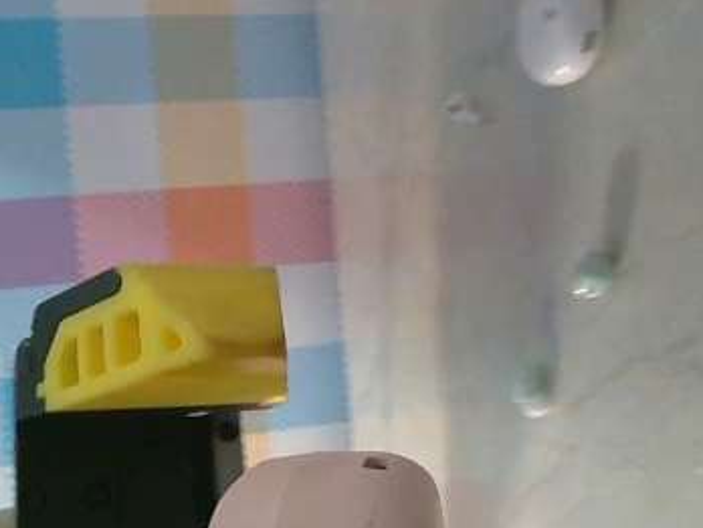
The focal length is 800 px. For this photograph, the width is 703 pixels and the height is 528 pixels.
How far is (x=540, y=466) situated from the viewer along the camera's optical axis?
0.423 m

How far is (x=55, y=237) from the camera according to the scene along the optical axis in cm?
77.9

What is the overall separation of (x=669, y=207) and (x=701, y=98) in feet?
0.139

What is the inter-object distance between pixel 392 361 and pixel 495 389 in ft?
0.608

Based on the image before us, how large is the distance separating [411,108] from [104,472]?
414 millimetres

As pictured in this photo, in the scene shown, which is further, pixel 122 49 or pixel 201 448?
pixel 122 49

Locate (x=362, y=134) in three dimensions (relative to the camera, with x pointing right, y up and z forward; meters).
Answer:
(0.009, 0.108, 0.678)

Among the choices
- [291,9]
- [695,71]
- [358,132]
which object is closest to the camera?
[695,71]

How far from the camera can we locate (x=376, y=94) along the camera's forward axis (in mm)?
634

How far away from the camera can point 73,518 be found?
18.7 cm

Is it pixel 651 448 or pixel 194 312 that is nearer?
pixel 194 312

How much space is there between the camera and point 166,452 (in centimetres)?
20.5

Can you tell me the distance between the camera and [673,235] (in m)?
0.309

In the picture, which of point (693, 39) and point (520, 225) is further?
point (520, 225)

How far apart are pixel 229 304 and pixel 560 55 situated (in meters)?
0.242

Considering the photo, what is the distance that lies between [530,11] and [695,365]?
0.547 feet

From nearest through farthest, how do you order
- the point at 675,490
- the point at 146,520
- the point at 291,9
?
the point at 146,520 → the point at 675,490 → the point at 291,9

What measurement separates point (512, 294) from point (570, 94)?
11.7cm

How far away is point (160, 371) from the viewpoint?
0.474 feet

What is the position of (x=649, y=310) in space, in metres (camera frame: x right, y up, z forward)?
(0.120, -0.019, 0.326)

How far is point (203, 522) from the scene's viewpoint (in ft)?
0.658

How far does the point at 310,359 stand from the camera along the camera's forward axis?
846 mm

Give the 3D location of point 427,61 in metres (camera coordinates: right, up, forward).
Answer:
(0.049, 0.132, 0.532)
